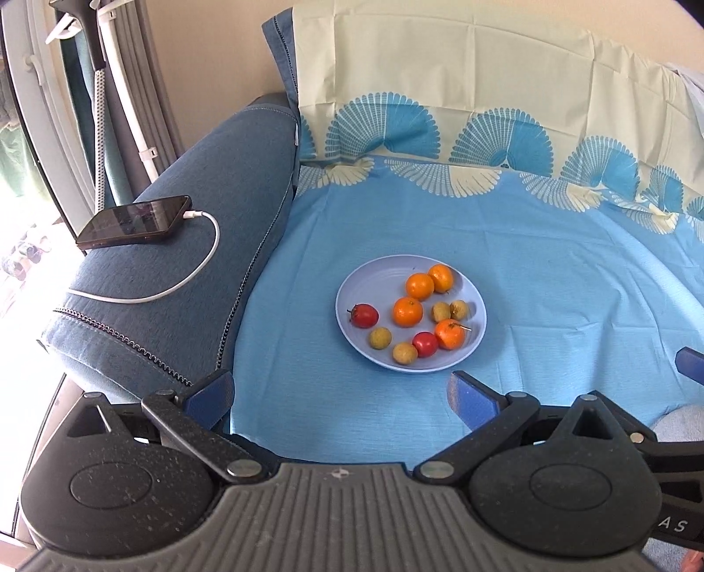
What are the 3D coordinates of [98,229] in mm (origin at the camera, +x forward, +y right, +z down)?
(312, -298, -80)

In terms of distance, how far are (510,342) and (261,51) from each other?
883 mm

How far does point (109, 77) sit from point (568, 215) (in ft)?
3.45

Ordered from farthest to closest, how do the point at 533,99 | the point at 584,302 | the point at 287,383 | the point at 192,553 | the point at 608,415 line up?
the point at 533,99
the point at 584,302
the point at 287,383
the point at 608,415
the point at 192,553

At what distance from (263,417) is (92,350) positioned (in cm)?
18.2

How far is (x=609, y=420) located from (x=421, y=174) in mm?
646

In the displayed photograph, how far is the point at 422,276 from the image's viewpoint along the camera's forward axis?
41.7 centimetres

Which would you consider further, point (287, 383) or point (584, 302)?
point (584, 302)

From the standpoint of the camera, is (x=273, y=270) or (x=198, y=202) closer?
(x=198, y=202)

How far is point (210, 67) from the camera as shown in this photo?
27.97 inches

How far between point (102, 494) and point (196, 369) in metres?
0.27

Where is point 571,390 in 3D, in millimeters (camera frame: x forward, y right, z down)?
(314, 276, 116)

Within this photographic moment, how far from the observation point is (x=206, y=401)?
108 mm

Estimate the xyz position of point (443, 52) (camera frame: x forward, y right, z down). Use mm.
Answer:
(516, 206, -500)

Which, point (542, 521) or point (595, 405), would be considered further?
point (595, 405)

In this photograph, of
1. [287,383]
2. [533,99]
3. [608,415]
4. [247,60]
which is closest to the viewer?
[608,415]

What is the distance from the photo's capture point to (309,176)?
66.2 cm

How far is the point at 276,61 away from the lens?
1.986ft

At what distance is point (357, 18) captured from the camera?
49.6 cm

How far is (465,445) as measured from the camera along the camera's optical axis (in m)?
0.07

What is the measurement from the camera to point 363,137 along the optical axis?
25.13 inches

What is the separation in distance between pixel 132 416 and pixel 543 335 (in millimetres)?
446

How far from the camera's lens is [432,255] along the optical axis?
49.2 cm
